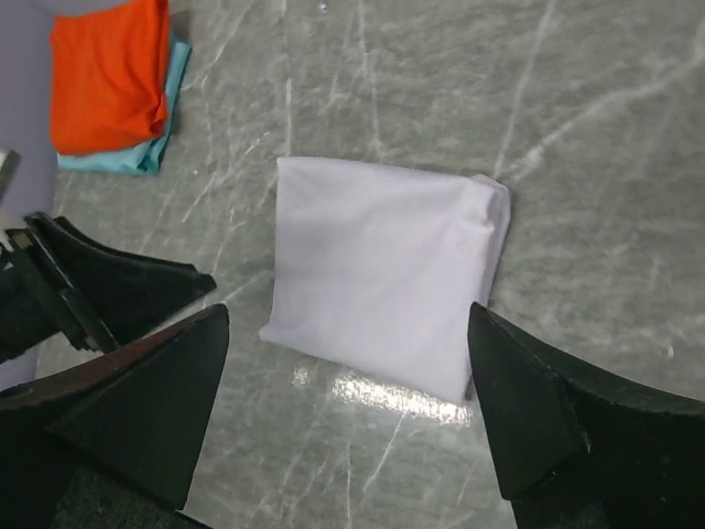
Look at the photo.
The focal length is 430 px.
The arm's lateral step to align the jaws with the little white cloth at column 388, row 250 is 2.9 cm to the right.
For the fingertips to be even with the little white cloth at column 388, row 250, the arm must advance 18.4 cm.
